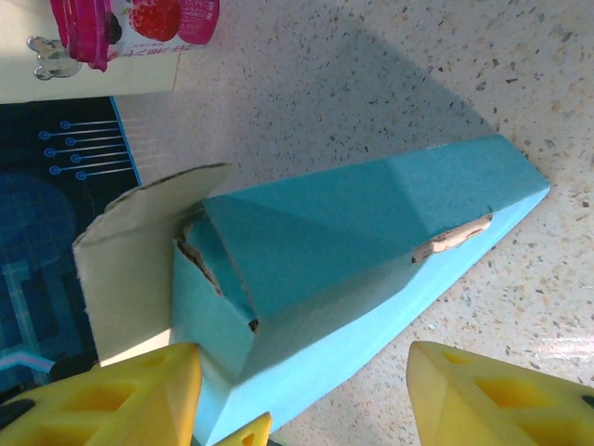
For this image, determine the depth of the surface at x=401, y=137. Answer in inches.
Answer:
7.5 inches, roughly.
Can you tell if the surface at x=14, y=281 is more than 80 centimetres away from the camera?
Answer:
no
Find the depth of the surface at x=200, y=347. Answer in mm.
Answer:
Depth: 89 millimetres.
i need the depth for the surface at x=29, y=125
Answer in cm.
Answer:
Roughly 67.6 centimetres from the viewpoint.
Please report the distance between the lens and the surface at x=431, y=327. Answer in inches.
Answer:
8.0 inches.
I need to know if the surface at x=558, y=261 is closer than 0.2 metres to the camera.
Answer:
yes
